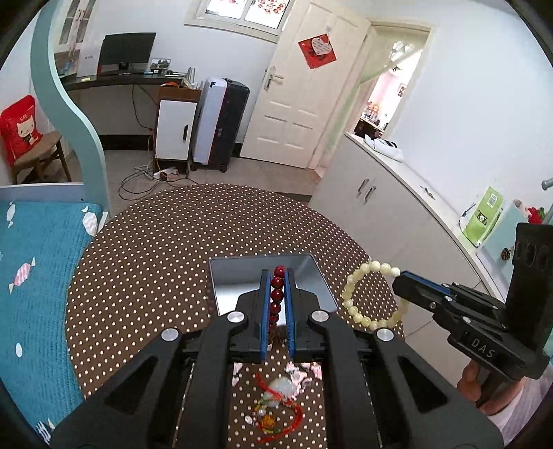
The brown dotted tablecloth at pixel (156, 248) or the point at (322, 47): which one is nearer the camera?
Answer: the brown dotted tablecloth at pixel (156, 248)
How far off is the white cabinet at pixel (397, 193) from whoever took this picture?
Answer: 910 millimeters
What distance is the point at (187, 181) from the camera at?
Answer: 1587 millimeters
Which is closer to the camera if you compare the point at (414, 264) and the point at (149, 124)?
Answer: the point at (414, 264)
